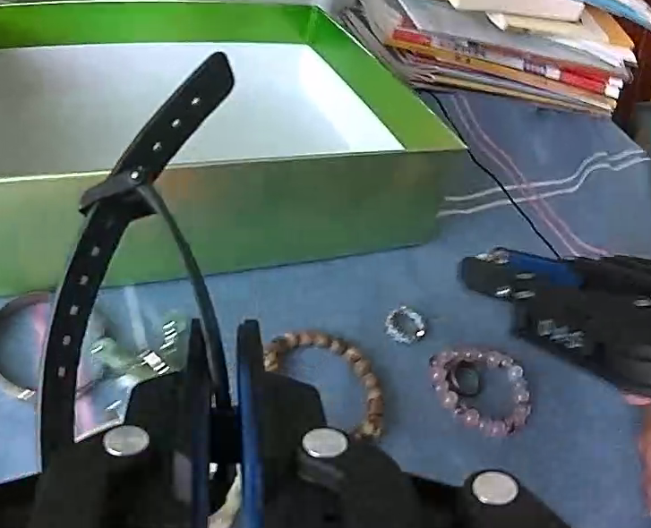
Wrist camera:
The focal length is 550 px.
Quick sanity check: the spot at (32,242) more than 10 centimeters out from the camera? yes
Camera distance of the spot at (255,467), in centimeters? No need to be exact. 7 centimeters
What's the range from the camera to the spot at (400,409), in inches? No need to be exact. 10 inches
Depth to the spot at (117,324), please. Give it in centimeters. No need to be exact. 24 centimeters
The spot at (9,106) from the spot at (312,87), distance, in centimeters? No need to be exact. 23 centimeters
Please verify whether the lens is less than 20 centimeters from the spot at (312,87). no
